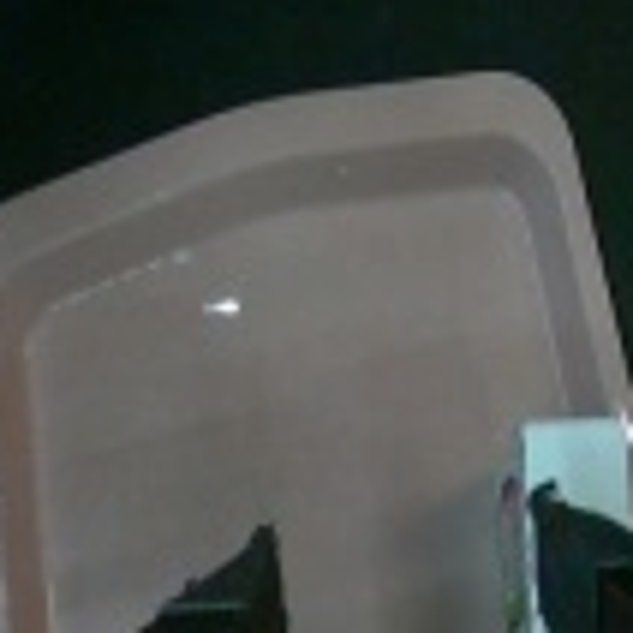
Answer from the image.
The straight-line distance between the pink plate at pixel (271, 480) and the surface at (540, 26) is 10.0 cm.
The Euclidean distance from the surface at (110, 630) to the surface at (56, 86) measures 9.4 cm.
Checking the surface at (110, 630) against the surface at (56, 86), the one with less depth is the surface at (110, 630).
The distance between the camera and the pink plate at pixel (271, 480) comes out to 19.8 cm.
In this image, the depth of the surface at (540, 26) is roughly 21.8 cm.
